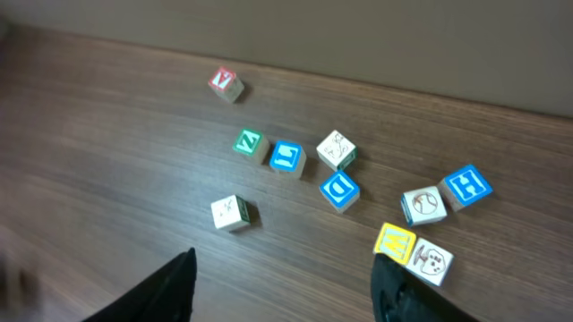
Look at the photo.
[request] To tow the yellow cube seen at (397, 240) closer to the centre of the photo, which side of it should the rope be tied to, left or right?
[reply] left
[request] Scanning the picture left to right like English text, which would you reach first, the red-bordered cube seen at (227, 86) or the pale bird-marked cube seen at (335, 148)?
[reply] the red-bordered cube
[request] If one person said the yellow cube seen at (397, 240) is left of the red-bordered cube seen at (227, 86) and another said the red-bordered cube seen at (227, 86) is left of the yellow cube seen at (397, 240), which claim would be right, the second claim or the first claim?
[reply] the second claim
